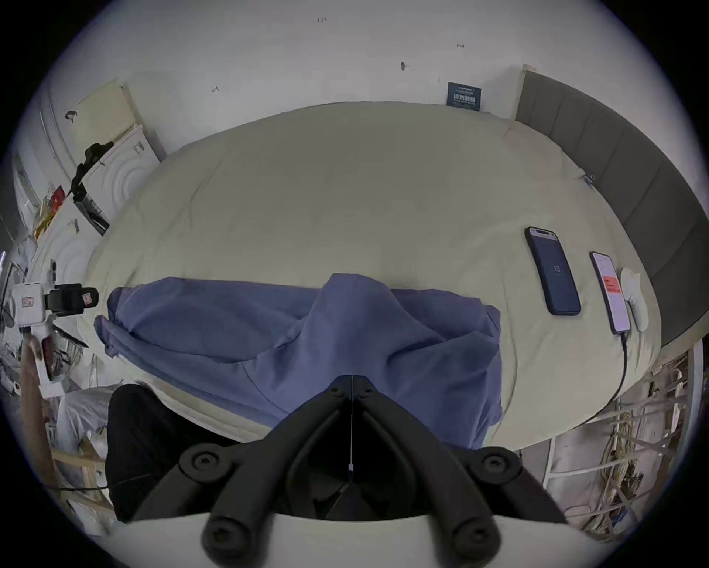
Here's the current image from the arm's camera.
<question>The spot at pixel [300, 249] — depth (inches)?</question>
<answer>10.9in</answer>
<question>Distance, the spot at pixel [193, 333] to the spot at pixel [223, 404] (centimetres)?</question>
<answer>10.3cm</answer>
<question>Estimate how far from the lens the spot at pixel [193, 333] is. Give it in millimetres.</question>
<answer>221mm</answer>
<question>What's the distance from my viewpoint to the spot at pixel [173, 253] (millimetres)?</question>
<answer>308mm</answer>
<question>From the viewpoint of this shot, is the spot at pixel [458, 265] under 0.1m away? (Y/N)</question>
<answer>N</answer>
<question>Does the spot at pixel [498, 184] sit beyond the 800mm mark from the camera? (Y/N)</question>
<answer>N</answer>
